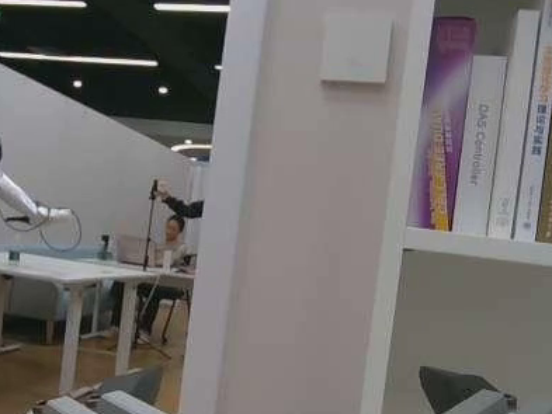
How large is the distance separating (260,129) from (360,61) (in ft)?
0.51

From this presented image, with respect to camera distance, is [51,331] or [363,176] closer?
[363,176]

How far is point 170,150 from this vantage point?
265.26 inches

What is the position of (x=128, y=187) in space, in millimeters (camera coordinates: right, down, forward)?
(-1675, -219, 6246)

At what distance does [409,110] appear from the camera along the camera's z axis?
475mm

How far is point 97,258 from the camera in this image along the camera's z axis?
4.35m

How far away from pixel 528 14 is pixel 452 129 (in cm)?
11.9

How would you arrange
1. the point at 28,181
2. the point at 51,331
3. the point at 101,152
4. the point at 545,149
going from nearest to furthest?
1. the point at 545,149
2. the point at 51,331
3. the point at 28,181
4. the point at 101,152

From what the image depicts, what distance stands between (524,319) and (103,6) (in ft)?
21.70

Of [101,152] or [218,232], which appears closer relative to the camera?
[218,232]

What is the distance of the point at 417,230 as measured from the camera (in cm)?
47.0

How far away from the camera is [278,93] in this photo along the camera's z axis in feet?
2.48

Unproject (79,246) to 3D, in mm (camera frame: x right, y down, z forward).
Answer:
(-1693, 339, 4686)

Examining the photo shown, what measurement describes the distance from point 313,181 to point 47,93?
4.74m

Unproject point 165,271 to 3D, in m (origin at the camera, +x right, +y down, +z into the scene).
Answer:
(-0.812, 0.472, 3.984)

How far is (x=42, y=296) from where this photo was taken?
4.08 meters

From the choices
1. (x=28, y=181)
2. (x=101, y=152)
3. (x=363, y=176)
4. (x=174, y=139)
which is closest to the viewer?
(x=363, y=176)

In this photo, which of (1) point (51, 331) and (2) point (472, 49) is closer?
(2) point (472, 49)

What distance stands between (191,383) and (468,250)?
44.2 centimetres

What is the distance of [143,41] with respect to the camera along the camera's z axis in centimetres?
664.7

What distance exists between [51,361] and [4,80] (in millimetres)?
2300

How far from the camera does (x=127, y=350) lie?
3462 mm

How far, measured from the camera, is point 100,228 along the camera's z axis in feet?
18.71
